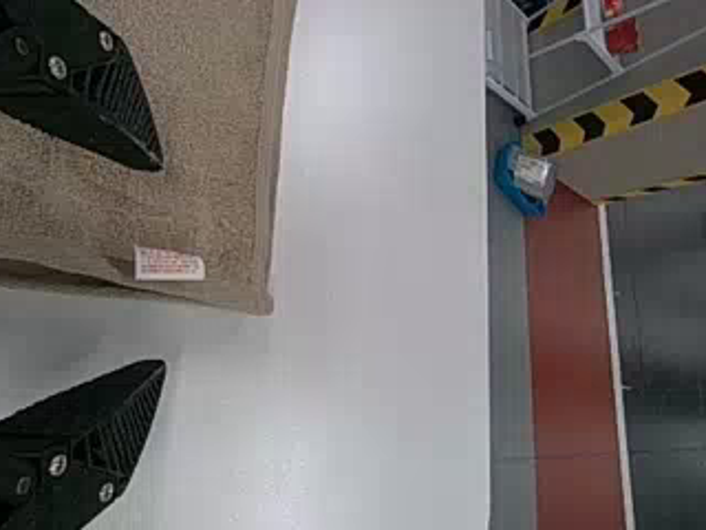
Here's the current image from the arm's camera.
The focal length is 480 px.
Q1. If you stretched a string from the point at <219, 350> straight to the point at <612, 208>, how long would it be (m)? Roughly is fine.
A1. About 3.22 m, straight-line.

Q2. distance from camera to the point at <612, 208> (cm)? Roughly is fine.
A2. Roughly 297 cm from the viewpoint.

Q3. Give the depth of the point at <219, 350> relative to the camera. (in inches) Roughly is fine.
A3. Somewhere near 9 in.

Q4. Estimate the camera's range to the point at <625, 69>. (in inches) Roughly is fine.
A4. 72 in from the camera.

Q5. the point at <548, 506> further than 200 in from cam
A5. no

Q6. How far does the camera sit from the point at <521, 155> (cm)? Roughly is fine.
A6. Somewhere near 203 cm.

